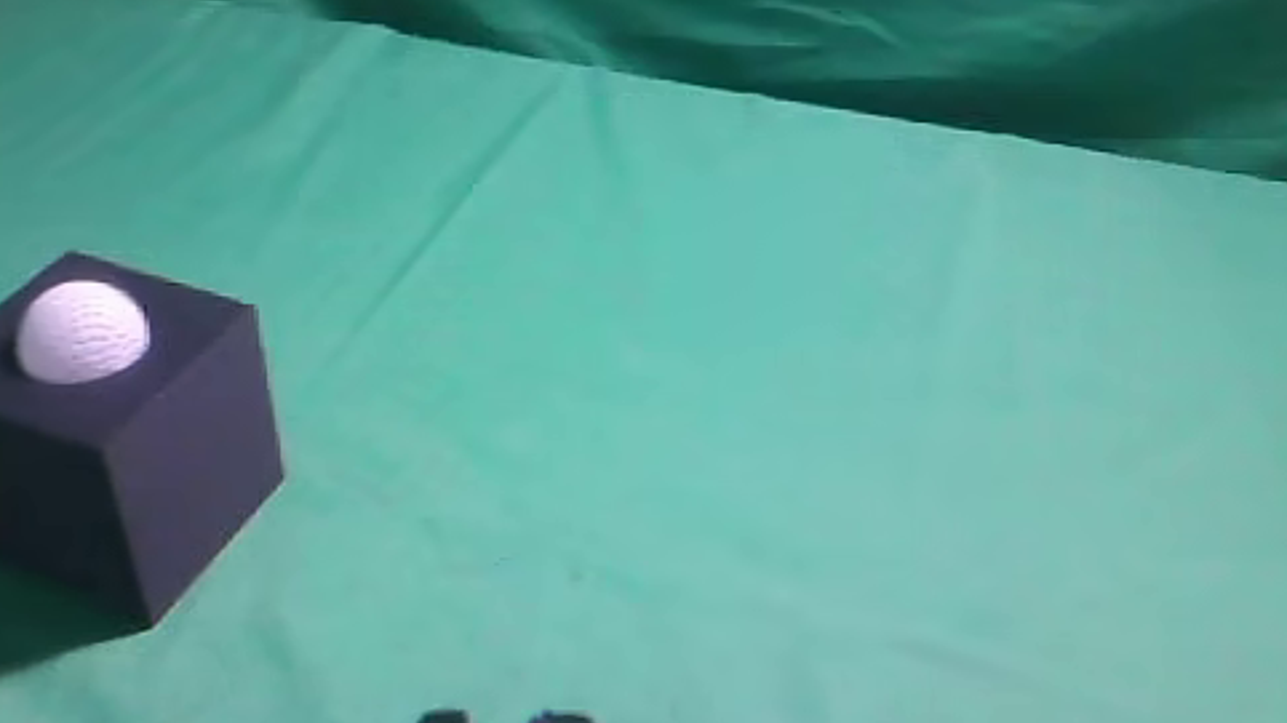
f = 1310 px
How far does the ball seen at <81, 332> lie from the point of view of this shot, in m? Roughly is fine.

0.42 meters

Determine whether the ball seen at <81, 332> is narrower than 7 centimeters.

Yep

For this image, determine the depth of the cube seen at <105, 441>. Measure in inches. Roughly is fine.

16 inches

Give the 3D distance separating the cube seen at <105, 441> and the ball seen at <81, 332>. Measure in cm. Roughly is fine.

4 centimeters

